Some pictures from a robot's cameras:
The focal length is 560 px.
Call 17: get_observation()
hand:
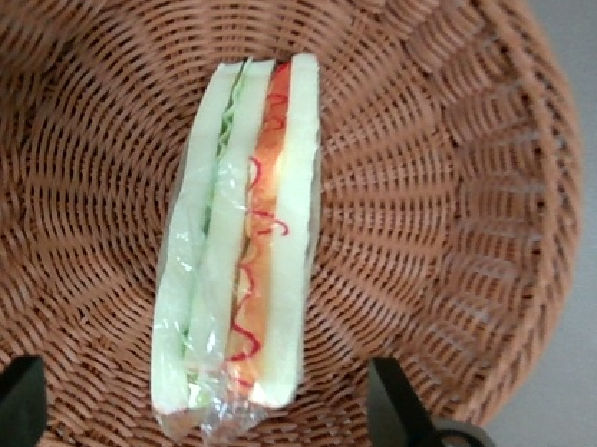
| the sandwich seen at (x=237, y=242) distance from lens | 0.191m |
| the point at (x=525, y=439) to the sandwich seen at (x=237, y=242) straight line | 0.228m |
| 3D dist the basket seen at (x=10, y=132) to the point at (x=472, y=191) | 0.223m |
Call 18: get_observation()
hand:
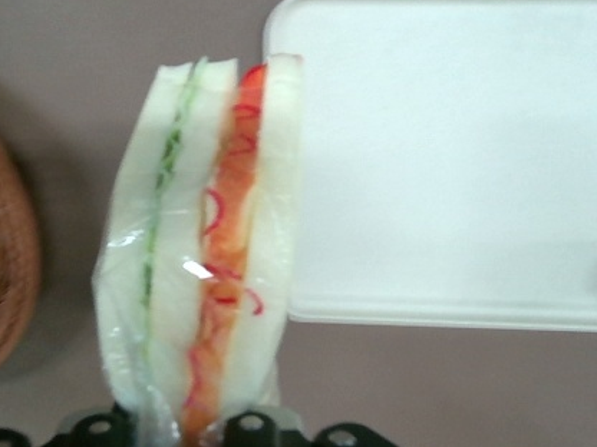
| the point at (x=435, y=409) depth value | 0.523m |
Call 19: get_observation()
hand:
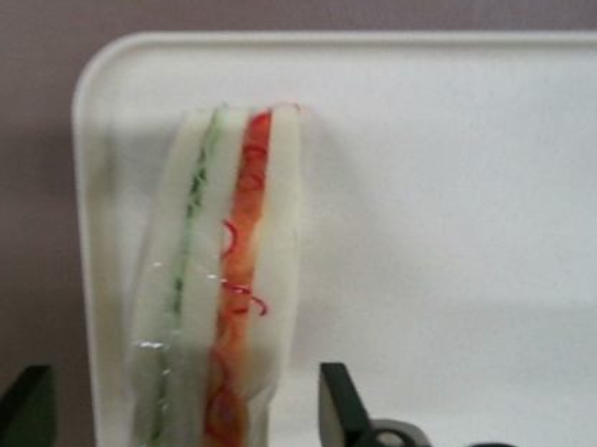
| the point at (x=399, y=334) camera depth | 0.251m |
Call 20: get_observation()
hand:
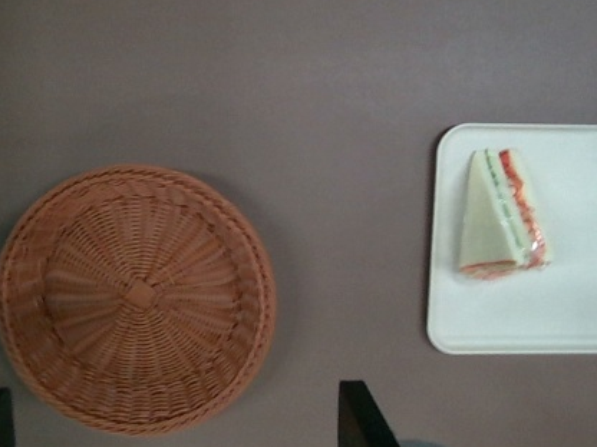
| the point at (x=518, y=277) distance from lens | 0.669m |
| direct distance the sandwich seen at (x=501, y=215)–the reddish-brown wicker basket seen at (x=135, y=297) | 0.409m |
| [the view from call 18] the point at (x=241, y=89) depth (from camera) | 0.181m |
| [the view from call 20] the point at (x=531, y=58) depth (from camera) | 0.628m |
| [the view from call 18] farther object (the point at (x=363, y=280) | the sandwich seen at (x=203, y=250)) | the point at (x=363, y=280) |
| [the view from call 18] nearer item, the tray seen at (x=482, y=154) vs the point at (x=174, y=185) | the point at (x=174, y=185) |
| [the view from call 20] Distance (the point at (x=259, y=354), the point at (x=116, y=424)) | 0.176m |
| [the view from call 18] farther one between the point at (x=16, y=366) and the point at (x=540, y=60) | the point at (x=16, y=366) |
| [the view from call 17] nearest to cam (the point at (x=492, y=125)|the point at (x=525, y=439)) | the point at (x=492, y=125) |
